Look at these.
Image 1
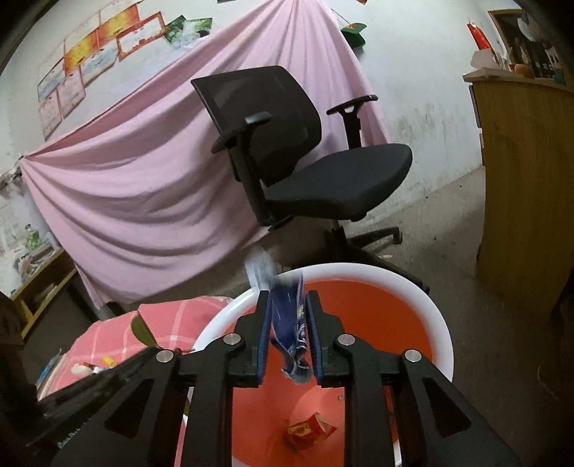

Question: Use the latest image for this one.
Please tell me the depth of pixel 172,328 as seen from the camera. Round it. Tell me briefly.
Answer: Looks like 26 cm.

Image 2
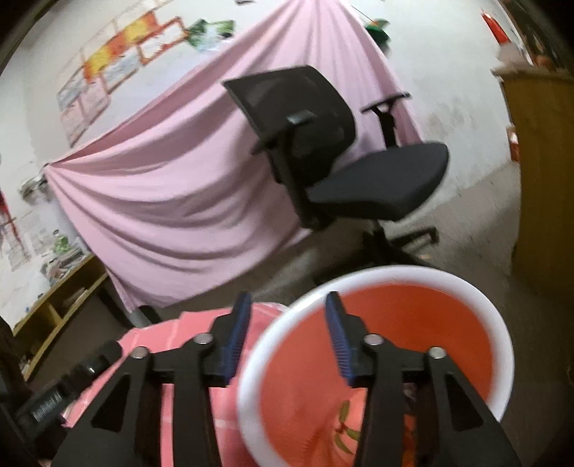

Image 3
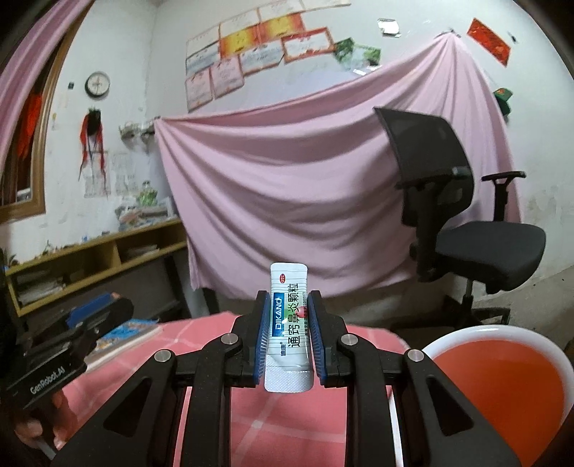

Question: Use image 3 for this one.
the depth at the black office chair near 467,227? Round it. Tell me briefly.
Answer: 60 cm.

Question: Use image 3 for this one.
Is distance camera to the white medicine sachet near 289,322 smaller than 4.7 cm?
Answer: no

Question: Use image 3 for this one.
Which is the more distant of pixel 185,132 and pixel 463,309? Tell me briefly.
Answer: Pixel 185,132 sits farther back.

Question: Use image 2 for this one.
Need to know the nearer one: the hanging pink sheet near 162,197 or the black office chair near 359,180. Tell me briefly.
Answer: The black office chair is closest.

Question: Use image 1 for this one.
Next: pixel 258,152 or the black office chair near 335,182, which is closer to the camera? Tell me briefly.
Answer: I'd say the black office chair near 335,182.

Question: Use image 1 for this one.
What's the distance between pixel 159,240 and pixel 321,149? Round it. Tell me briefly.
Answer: That's roughly 85 cm.

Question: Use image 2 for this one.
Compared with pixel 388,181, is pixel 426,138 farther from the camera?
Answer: yes

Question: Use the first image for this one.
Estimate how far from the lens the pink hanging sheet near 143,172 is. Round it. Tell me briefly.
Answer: Estimated at 79 cm.

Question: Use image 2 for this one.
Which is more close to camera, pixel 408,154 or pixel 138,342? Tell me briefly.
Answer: It looks like pixel 138,342 is nearer.

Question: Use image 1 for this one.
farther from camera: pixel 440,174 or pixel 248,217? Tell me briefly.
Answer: Pixel 440,174 sits farther back.

